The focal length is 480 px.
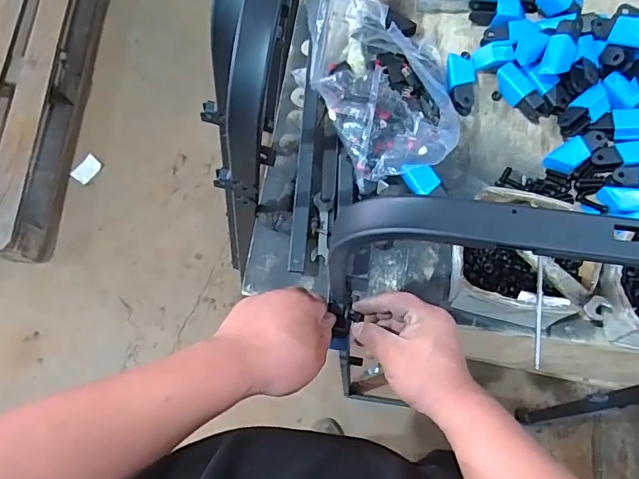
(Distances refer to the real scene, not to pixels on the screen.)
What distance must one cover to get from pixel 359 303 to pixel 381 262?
161mm

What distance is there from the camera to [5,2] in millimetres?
1693

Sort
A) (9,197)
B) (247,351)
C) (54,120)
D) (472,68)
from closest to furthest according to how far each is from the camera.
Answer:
(247,351) < (472,68) < (9,197) < (54,120)

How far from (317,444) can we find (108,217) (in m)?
1.372

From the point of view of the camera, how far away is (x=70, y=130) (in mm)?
1642

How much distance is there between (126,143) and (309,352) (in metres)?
1.446

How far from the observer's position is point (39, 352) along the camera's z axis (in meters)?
1.422

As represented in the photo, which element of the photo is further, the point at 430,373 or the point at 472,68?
the point at 472,68

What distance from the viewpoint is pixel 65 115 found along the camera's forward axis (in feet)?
5.364

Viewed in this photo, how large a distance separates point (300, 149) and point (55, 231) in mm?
1183

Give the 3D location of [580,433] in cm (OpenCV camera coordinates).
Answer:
(69.7, 51.8, 123.7)

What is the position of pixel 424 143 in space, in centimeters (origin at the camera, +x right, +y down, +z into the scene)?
(13.9, -12.6, 63.3)

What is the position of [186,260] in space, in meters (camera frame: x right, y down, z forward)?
(-0.403, 0.065, 1.493)

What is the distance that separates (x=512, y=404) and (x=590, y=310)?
901 mm

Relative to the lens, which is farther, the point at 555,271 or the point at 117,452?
the point at 555,271

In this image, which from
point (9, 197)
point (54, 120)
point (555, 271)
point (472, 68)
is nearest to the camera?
point (555, 271)

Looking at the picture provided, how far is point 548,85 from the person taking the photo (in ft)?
2.210

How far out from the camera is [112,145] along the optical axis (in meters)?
1.651

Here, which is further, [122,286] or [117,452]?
[122,286]

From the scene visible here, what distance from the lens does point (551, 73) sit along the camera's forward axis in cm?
65.3

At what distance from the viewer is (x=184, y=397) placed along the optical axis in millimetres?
356

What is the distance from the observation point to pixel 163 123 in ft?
5.461

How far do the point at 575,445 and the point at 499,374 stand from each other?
0.256m
